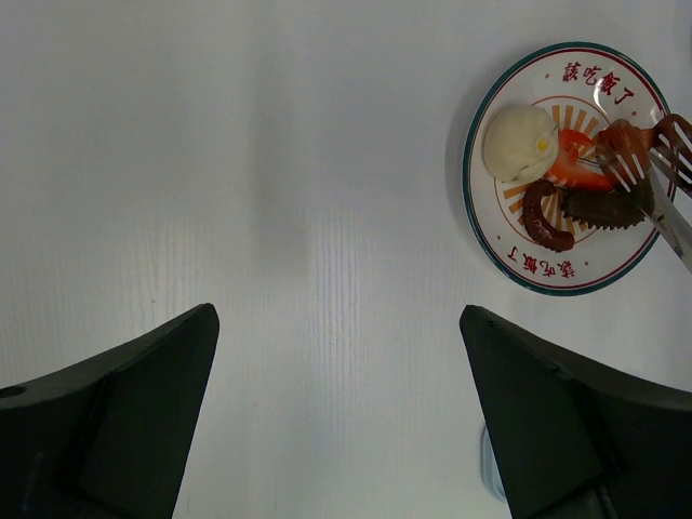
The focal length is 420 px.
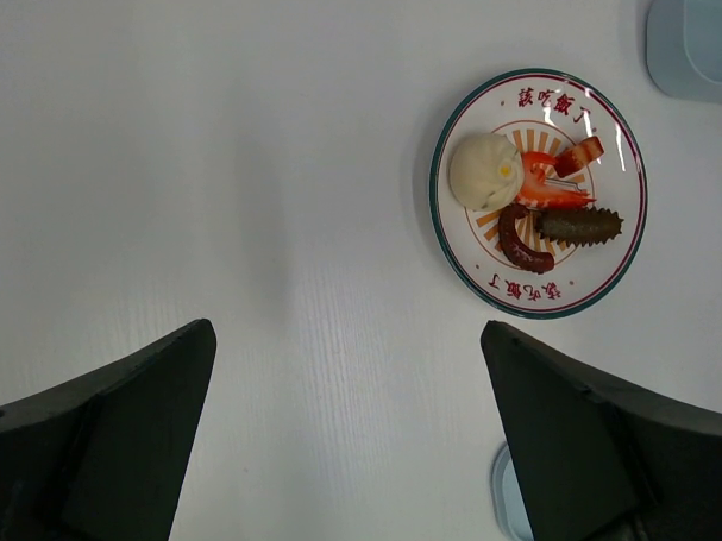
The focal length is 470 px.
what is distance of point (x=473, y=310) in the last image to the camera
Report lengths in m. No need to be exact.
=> about 0.38 m
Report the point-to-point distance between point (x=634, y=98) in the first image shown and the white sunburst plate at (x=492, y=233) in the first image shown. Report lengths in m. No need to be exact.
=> about 0.17 m
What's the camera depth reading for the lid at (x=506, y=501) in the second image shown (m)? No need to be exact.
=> about 0.39 m
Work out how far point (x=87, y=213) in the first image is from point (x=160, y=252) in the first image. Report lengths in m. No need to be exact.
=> about 0.05 m
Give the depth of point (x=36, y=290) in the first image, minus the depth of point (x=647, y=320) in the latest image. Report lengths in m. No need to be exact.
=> -0.14 m
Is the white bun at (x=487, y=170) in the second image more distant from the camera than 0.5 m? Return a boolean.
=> false
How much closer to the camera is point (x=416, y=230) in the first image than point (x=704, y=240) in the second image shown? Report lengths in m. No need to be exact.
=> 0.10 m
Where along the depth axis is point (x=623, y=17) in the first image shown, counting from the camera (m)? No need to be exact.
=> about 0.35 m
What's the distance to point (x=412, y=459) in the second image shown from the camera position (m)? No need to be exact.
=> about 0.37 m
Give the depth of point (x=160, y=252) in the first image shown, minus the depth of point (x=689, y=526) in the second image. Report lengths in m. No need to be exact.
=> 0.23 m
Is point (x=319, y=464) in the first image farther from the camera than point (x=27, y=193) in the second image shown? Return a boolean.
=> true
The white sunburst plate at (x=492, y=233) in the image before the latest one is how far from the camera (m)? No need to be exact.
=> about 0.34 m
